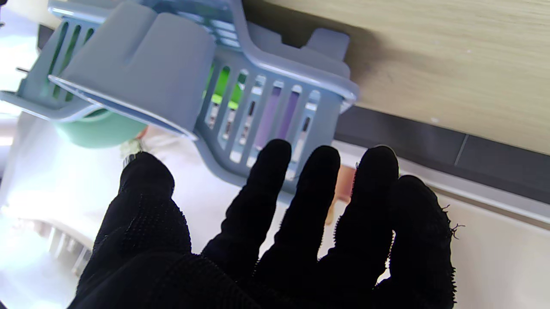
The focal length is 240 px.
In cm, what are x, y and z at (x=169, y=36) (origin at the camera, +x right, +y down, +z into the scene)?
(-9.2, -11.5, 21.8)

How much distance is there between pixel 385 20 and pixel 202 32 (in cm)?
17.2

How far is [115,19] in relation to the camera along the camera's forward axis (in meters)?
0.219

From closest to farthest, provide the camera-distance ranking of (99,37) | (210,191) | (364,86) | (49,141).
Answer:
(99,37)
(364,86)
(210,191)
(49,141)

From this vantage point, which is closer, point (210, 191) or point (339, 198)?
point (339, 198)

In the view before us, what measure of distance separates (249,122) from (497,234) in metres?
0.578

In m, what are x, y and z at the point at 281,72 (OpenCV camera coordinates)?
(0.014, -0.090, 0.243)

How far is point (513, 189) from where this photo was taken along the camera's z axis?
47.3 centimetres

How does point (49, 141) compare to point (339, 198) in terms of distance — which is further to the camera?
point (49, 141)

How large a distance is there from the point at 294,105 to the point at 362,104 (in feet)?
1.074

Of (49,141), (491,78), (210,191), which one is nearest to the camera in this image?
(491,78)

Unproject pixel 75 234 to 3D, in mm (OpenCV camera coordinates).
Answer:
(-752, 298, 912)

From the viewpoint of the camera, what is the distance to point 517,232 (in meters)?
0.468

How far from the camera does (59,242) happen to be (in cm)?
93.4

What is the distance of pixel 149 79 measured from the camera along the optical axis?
0.679ft

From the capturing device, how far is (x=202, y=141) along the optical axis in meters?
0.254

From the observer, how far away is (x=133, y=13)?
22.0cm

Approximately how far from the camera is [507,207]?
47.7 centimetres

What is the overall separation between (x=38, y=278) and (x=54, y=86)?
1.058 m

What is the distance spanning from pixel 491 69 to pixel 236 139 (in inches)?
10.71

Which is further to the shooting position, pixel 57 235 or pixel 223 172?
pixel 57 235

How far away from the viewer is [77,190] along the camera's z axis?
35.41 inches

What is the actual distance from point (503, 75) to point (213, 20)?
321 millimetres
